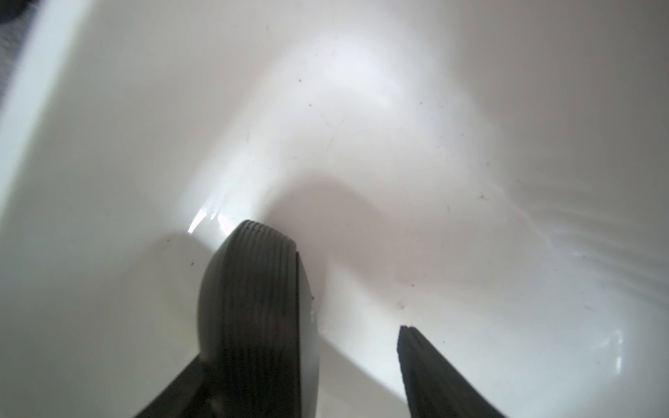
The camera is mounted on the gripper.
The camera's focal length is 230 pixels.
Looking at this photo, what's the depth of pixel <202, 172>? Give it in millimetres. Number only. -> 107
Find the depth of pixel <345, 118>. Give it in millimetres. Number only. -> 99
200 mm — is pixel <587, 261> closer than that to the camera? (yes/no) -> Yes
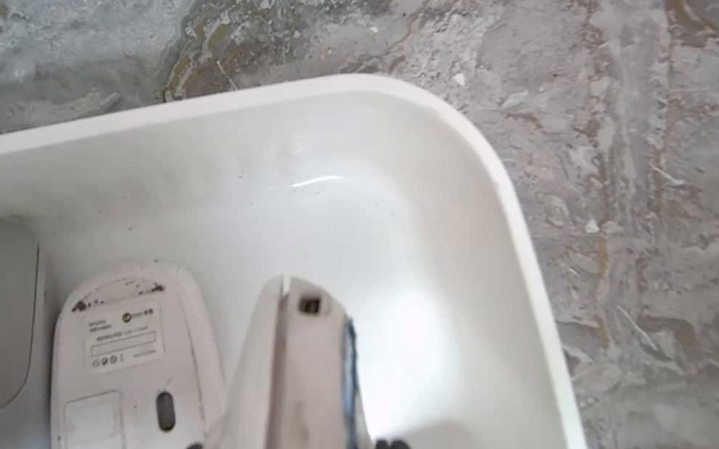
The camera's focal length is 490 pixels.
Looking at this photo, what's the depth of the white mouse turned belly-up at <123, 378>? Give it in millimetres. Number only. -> 163
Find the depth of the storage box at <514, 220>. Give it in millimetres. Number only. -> 155
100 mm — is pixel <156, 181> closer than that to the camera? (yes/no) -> No
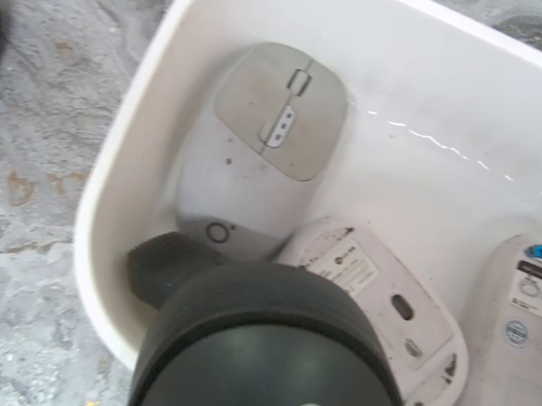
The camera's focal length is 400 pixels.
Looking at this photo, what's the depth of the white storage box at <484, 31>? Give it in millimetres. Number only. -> 178
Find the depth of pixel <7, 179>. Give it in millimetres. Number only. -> 203
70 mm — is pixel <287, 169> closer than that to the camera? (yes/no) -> No
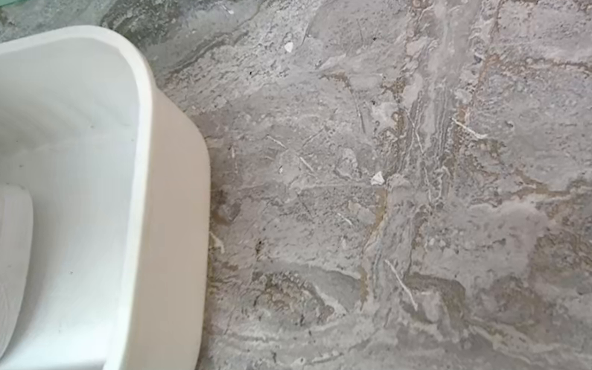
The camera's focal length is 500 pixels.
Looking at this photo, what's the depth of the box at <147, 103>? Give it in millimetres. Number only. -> 198
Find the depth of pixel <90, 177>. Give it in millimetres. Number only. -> 289
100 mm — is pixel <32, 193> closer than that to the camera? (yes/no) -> No
